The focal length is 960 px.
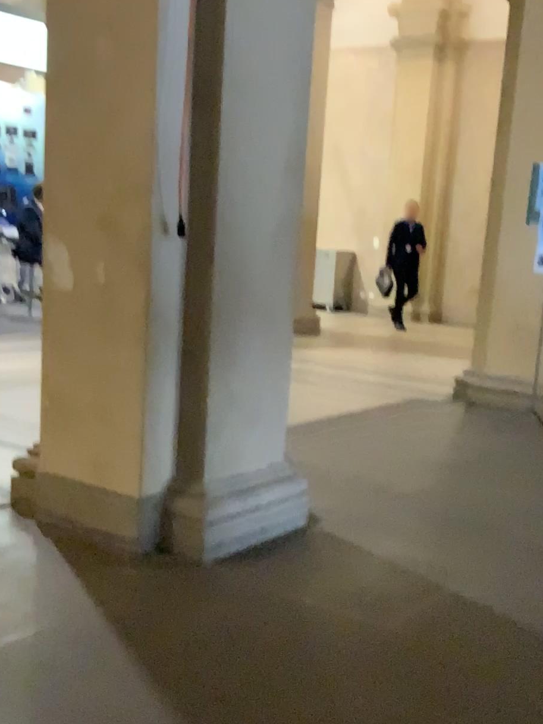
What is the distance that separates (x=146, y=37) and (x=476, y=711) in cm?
250

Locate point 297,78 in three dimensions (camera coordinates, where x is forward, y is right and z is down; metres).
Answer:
(3.72, 0.10, -1.09)

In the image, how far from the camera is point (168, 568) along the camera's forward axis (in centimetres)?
350

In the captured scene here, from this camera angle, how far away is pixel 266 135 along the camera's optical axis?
3677 mm

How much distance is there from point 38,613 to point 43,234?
152 centimetres

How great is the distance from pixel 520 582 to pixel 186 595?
1.27 meters

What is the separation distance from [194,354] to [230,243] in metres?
0.45

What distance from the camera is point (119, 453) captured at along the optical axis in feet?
11.9

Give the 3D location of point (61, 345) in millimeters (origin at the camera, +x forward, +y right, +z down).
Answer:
(3799, -826, -62)

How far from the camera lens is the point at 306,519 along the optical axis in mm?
4152

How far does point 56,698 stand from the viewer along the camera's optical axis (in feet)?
8.17

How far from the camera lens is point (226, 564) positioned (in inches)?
142

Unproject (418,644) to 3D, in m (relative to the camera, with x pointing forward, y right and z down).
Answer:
(2.93, 0.46, 0.88)

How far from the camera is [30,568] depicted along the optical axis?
11.3ft

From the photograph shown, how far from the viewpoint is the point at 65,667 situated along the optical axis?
2.67 m

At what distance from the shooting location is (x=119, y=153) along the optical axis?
3.54 metres
